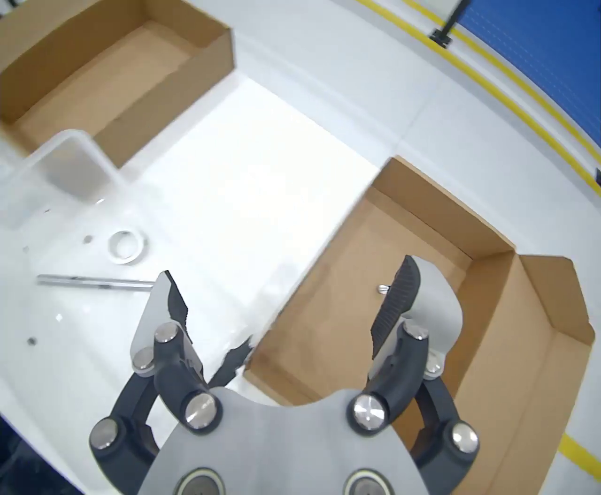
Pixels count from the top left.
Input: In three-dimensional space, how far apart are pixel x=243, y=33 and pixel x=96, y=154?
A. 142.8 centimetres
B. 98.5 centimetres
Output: A
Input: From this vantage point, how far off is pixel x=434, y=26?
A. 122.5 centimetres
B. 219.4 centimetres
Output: A
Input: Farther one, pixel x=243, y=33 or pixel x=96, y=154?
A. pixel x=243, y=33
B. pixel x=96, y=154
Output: A
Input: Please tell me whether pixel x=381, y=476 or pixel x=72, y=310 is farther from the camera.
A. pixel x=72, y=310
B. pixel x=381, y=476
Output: A
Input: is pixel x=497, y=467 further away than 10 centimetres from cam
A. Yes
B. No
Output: A
